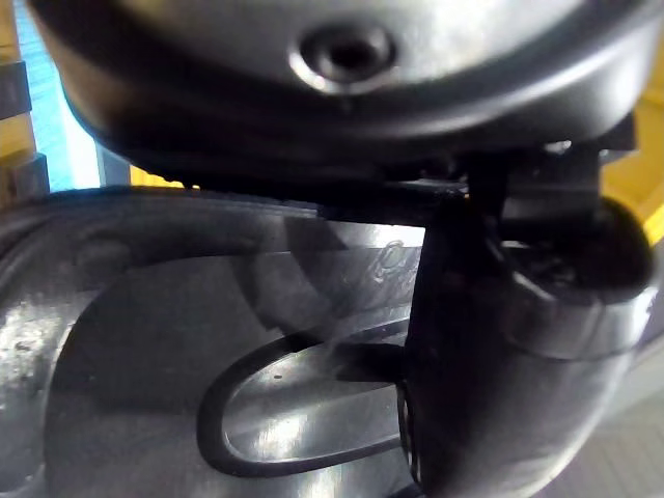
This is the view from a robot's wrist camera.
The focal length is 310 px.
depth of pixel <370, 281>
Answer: 9.5 centimeters
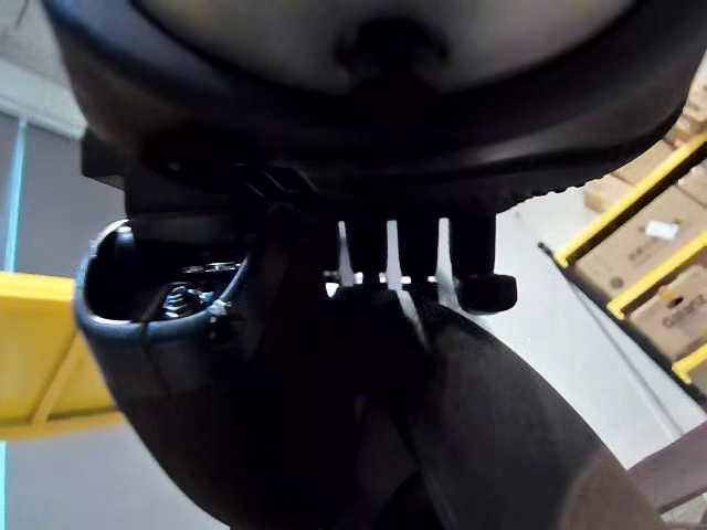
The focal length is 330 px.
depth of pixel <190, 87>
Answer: 5.0 centimeters
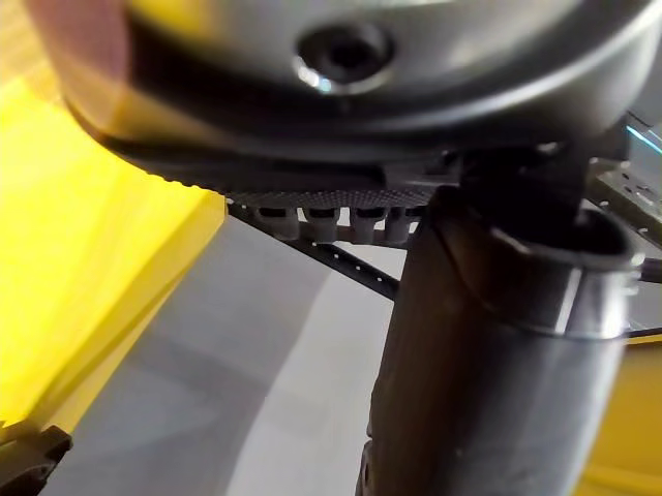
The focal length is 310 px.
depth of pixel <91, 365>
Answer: 38.3 centimeters
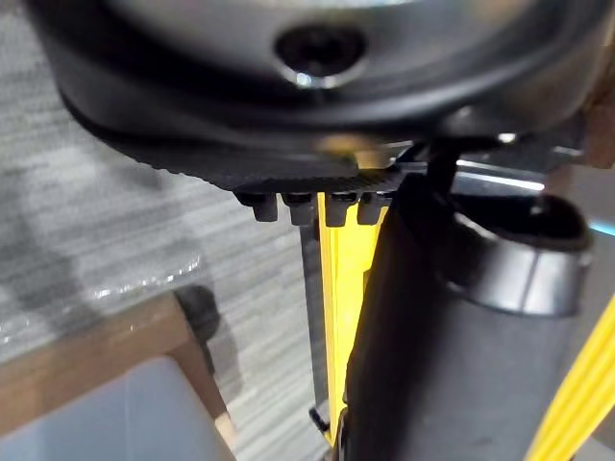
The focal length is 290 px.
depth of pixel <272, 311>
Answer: 112.2 centimeters
